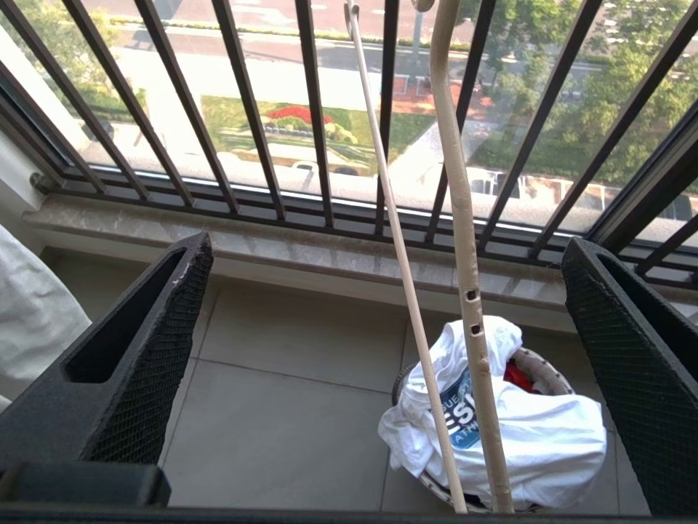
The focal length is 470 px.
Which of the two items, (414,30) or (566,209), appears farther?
(566,209)

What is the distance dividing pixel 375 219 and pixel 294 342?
1.573 ft

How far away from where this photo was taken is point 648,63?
696 millimetres

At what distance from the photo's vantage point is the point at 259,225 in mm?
1332

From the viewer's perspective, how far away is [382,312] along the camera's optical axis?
148.2 cm

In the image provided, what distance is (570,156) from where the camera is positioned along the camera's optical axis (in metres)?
0.903

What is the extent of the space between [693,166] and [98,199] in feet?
4.786

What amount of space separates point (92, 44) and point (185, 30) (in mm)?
189

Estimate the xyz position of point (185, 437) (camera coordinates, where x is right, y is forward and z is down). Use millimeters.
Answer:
(-480, 1377, 513)

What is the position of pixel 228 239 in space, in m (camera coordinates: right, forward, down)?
(-0.335, 1.323, -0.064)

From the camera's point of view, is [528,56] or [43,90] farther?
[43,90]

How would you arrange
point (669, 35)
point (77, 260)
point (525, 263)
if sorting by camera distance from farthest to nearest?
point (77, 260)
point (525, 263)
point (669, 35)

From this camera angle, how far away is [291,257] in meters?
1.294

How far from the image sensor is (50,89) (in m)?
1.098

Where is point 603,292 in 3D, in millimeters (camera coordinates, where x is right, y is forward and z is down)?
(55, 103, 7)

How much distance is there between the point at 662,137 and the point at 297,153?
0.696m

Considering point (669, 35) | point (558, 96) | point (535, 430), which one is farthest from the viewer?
point (535, 430)

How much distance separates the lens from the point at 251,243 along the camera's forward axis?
4.311 ft

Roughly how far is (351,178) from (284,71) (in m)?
0.338

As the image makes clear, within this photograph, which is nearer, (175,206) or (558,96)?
(558,96)

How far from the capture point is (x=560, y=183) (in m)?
0.985

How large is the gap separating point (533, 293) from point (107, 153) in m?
1.189

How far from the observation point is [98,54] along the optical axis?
2.810 feet
